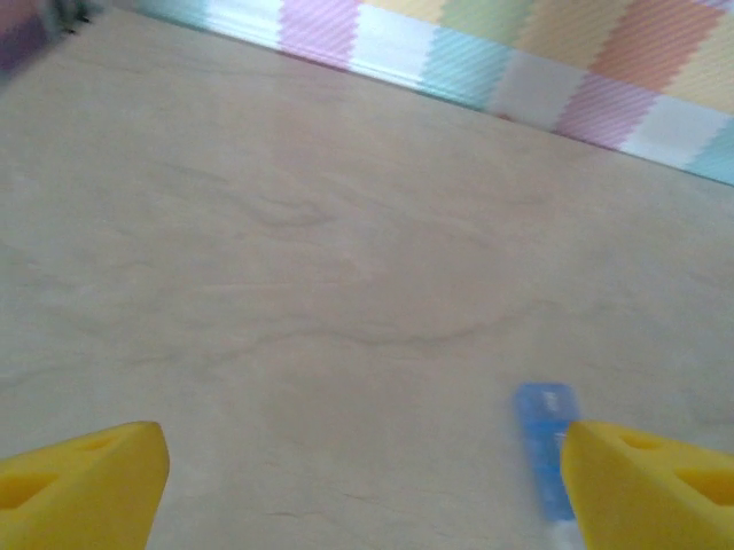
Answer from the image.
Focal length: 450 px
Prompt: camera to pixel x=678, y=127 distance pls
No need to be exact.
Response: 526 millimeters

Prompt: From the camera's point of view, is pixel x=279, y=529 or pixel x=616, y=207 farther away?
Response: pixel x=616, y=207

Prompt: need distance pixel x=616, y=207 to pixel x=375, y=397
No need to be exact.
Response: 362 millimeters

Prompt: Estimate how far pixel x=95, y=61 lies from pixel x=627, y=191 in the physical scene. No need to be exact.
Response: 596 millimeters

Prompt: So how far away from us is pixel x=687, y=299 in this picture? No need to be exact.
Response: 426 millimeters

